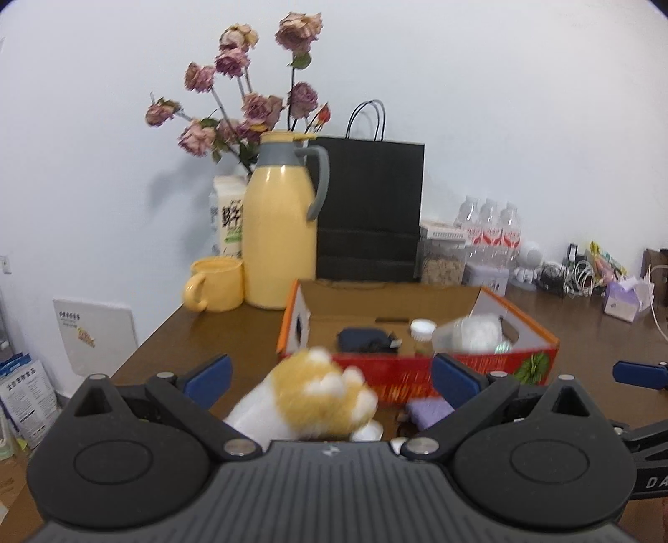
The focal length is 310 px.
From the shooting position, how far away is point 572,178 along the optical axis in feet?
2.330

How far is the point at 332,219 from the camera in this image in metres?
0.662

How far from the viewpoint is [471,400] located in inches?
3.06

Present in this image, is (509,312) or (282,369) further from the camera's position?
(509,312)

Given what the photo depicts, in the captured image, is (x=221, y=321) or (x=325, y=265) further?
(x=325, y=265)

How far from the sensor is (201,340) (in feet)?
1.403

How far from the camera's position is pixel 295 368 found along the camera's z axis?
0.715 feet

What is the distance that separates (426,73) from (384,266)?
514mm

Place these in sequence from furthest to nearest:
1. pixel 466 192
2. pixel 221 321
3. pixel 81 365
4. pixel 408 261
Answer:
1. pixel 81 365
2. pixel 466 192
3. pixel 408 261
4. pixel 221 321

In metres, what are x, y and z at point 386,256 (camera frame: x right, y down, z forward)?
(0.120, -0.050, 0.675)

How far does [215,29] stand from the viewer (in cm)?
60.1

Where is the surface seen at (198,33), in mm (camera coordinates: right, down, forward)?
(-368, -677, 602)

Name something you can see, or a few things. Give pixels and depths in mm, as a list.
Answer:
- tabletop (217,338): 437 mm

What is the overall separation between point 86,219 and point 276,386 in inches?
37.65

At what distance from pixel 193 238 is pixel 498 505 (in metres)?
0.856

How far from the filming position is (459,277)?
67.5 cm

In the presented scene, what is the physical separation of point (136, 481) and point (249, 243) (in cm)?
51.3

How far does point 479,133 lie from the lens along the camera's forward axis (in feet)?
2.268
